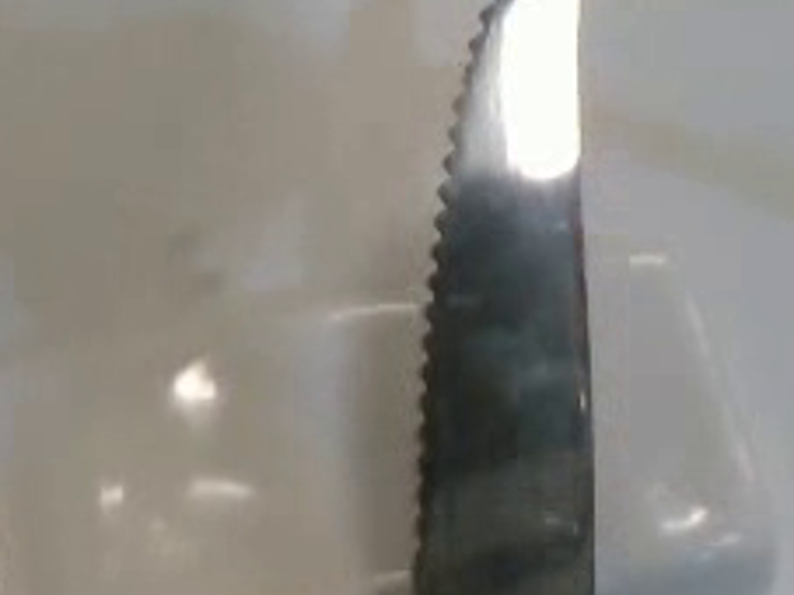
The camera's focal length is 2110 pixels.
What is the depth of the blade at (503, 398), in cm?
17.6
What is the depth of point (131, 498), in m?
0.231
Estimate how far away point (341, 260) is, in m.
0.259
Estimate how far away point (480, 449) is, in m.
0.179
